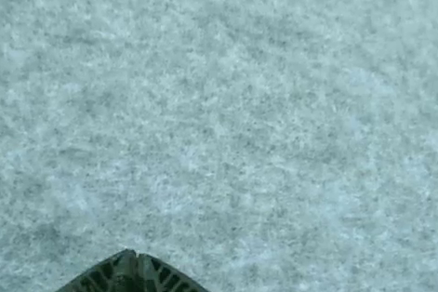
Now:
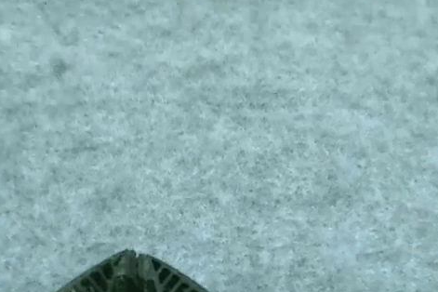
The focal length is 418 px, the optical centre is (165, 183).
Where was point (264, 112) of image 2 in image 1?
[282, 50]
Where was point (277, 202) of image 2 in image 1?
[272, 148]
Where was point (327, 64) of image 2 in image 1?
[359, 17]
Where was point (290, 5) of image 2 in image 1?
out of view
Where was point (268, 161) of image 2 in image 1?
[273, 103]
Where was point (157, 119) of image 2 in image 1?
[168, 29]
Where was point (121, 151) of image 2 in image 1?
[122, 53]
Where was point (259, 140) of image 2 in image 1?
[270, 80]
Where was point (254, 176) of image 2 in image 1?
[255, 115]
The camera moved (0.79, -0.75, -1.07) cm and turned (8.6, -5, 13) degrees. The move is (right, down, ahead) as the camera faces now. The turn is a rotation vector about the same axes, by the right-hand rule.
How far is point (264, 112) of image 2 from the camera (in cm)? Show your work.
Match in image 1: (282, 50)
Lens distortion: small
Without the rotation = (282, 50) rotated by (-8.6, 5, -13) degrees = (291, 87)
Shift in x = 291 - 264 = 27 px
Pixels from centre = 291 - 165 = 126 px
Depth = (focal length · move right - pixels from centre · move ahead) / shift = (418 · 0.79 - 126 · (-1.07)) / 27 = (330.22 - (-134.82)) / 27 = 465.04 / 27 = 17.2 cm
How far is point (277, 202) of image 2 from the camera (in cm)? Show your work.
Match in image 1: (272, 148)
Lens distortion: small
Without the rotation = (272, 148) rotated by (-8.6, 5, -13) degrees = (307, 182)
Shift in x = 307 - 277 = 30 px
Pixels from centre = 307 - 165 = 142 px
Depth = (focal length · move right - pixels from centre · move ahead) / shift = (418 · 0.79 - 142 · (-1.07)) / 30 = (330.22 - (-151.94)) / 30 = 482.16 / 30 = 16.1 cm
